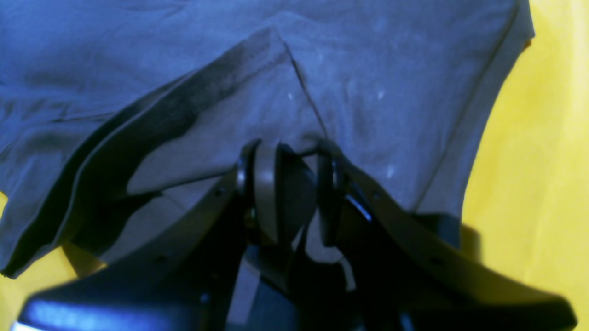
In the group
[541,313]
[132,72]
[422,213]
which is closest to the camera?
[541,313]

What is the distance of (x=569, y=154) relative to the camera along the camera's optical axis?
0.10m

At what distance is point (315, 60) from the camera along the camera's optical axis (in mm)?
116

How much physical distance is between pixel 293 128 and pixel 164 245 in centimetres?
7.0

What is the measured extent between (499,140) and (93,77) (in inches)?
7.91

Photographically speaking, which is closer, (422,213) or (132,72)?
(422,213)

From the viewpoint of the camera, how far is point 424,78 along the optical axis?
0.10 metres

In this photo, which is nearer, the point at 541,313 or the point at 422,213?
the point at 541,313

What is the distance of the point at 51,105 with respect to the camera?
13.7 cm

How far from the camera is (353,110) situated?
108 millimetres

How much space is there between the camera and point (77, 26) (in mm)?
143

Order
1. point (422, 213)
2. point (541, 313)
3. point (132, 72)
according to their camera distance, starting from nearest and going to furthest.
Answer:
1. point (541, 313)
2. point (422, 213)
3. point (132, 72)

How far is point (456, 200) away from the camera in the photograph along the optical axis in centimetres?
9.6

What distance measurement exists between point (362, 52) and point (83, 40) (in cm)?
15.2

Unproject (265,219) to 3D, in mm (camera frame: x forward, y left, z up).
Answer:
(90, 11, -19)

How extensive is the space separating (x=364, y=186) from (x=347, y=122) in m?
0.04

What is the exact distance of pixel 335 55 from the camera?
4.48 inches

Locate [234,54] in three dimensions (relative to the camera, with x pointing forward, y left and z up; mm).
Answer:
(120, 29, 53)

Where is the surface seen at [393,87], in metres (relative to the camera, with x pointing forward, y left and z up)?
(0.105, -0.041, 0.033)

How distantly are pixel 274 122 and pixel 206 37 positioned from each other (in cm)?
5.9

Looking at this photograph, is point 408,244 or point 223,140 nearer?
point 408,244

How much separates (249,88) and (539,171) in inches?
5.02

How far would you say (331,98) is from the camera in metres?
0.11
